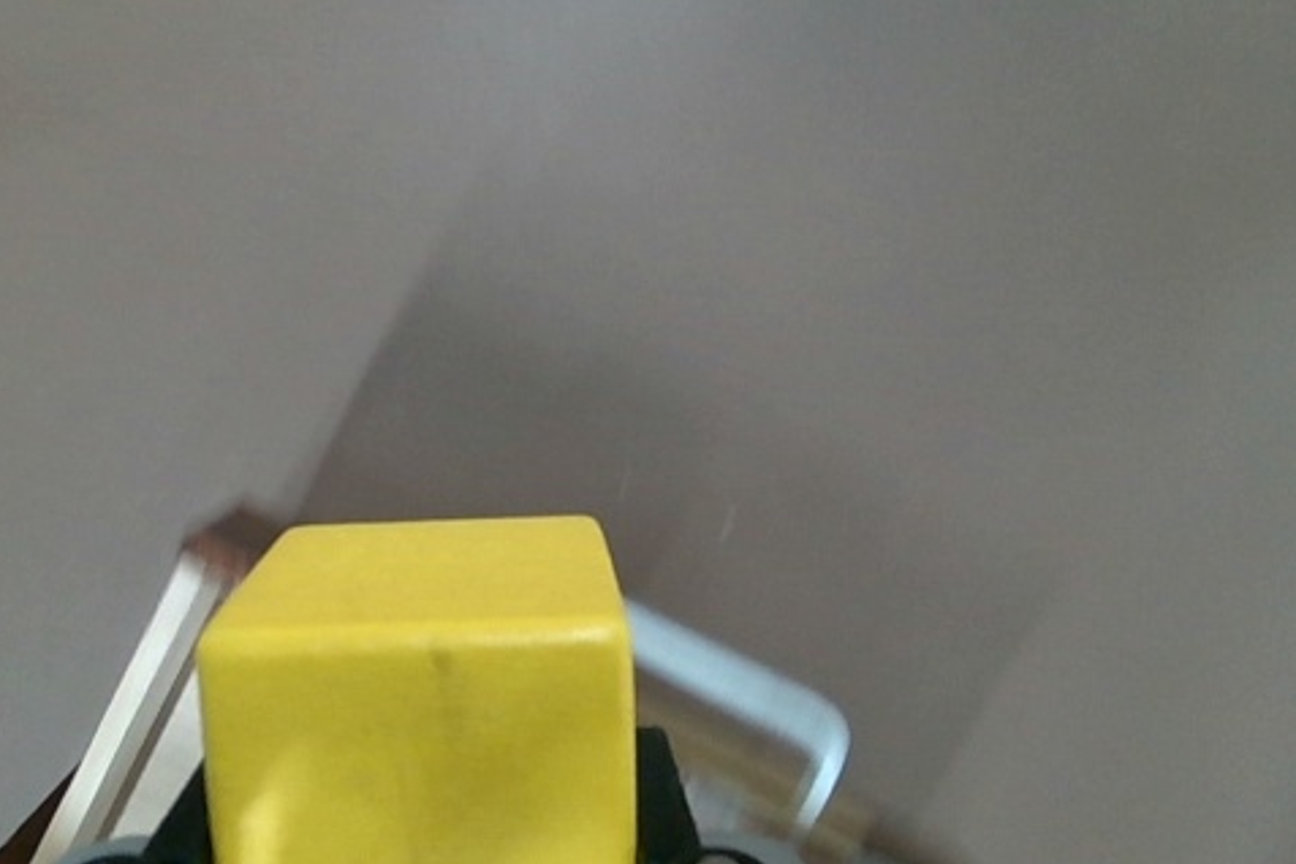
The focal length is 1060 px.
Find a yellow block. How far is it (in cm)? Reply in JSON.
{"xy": [417, 686], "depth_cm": 11.6}
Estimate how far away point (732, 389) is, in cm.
51.9
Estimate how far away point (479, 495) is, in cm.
52.7
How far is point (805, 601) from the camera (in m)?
0.532
